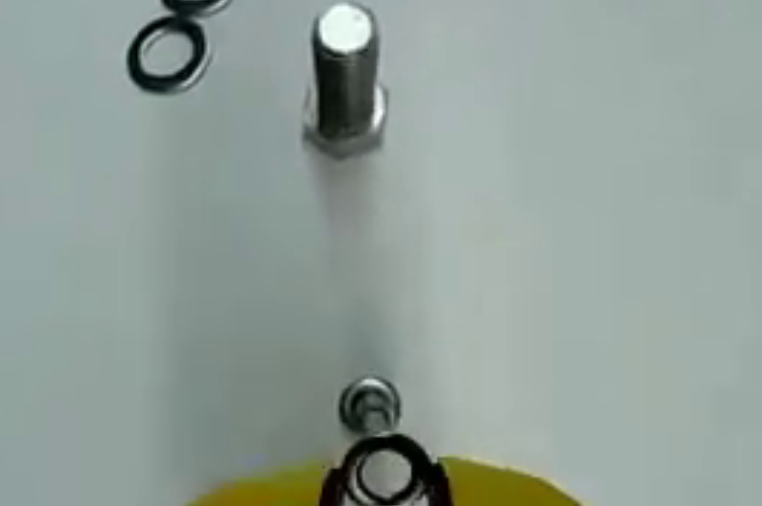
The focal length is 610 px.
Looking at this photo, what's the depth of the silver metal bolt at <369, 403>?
Roughly 19.9 cm.
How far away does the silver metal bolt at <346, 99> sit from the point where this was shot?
Roughly 18.8 cm.
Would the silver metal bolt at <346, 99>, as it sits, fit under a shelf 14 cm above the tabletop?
Yes.
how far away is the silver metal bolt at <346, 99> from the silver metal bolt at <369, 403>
Roughly 10.3 cm.
